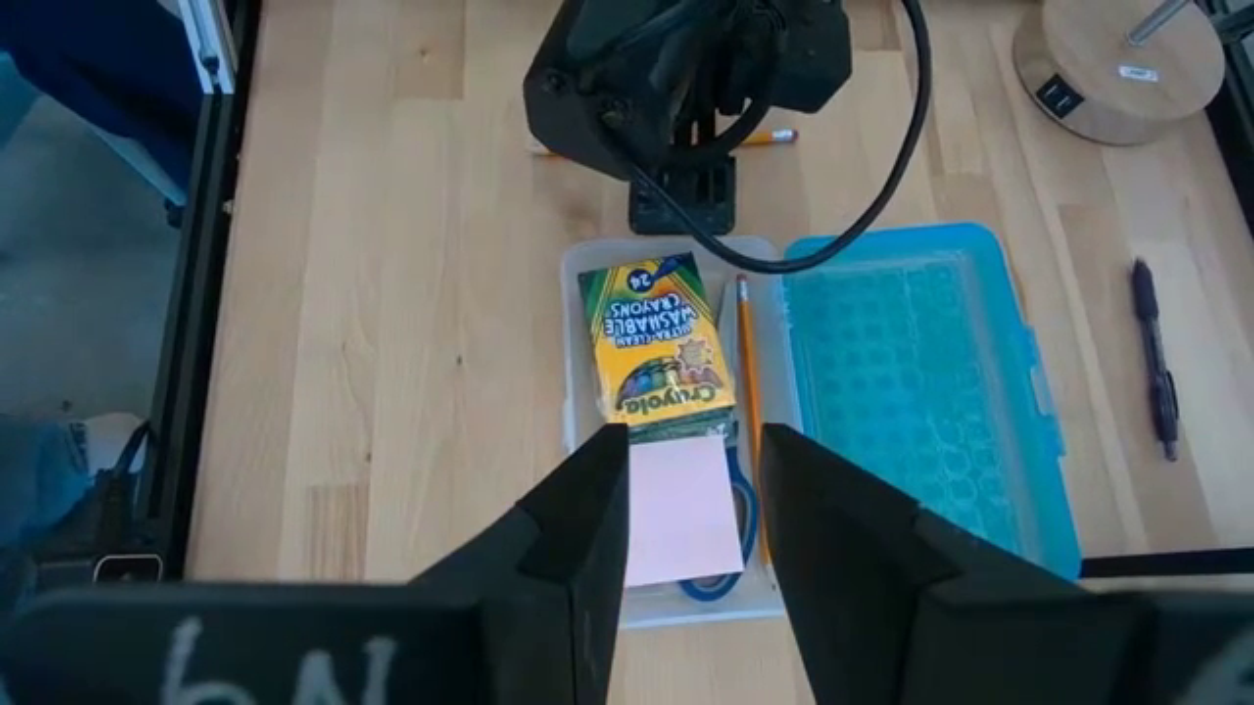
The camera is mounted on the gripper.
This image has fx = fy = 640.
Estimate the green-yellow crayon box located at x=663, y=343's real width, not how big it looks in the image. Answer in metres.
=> Close to 0.070 m.
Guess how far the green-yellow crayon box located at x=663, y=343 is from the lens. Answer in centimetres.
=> I'd say 36.1 cm.
